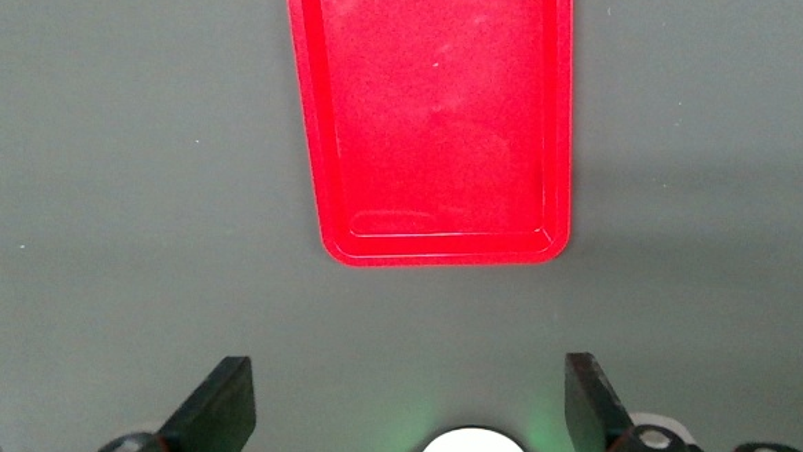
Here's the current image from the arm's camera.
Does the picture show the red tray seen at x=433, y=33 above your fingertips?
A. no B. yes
B.
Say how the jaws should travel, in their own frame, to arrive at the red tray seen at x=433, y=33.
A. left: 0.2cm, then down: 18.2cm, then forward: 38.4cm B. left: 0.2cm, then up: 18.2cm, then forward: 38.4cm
B.
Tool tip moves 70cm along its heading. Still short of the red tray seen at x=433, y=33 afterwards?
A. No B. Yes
A.
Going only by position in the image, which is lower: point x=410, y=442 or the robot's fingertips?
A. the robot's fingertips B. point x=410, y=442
B.
